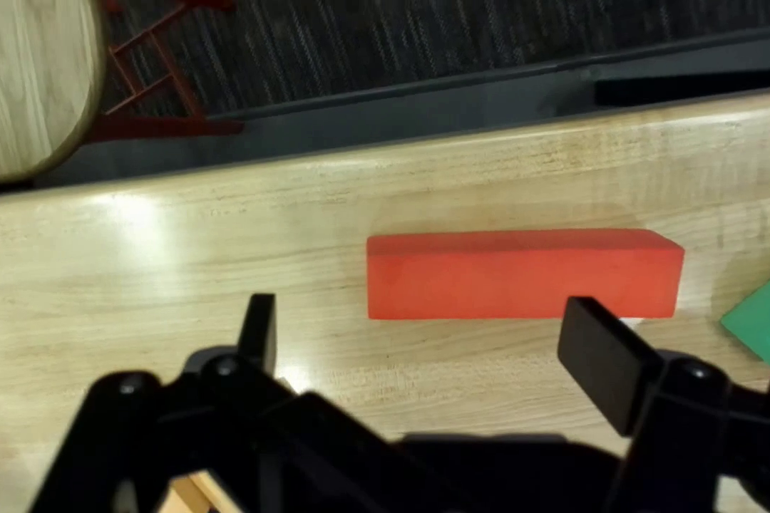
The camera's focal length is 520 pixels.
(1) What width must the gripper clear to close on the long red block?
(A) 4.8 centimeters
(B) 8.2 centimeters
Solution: A
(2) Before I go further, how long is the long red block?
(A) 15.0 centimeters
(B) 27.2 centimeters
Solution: A
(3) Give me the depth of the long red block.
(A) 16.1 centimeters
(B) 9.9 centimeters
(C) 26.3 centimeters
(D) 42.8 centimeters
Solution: C
